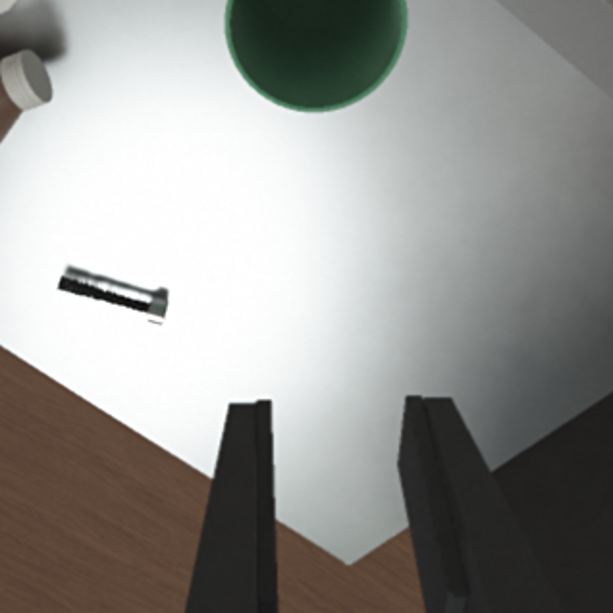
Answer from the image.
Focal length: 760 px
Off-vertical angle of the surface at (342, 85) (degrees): 1
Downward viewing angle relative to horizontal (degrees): 55
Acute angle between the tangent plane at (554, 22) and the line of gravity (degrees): 90
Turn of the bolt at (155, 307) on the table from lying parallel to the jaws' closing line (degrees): 20
